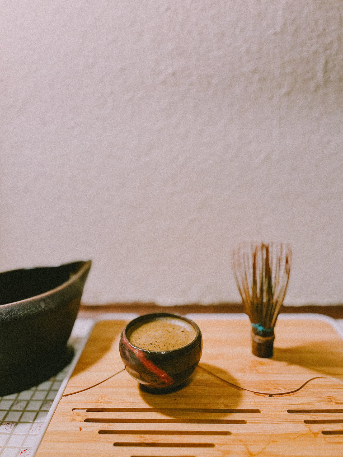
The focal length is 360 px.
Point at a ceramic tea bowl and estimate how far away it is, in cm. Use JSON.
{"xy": [159, 361], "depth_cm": 29.1}
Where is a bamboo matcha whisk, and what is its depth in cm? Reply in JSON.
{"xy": [262, 288], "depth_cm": 35.8}
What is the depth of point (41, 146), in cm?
49.5
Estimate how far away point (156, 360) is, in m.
0.291
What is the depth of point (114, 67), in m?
0.468
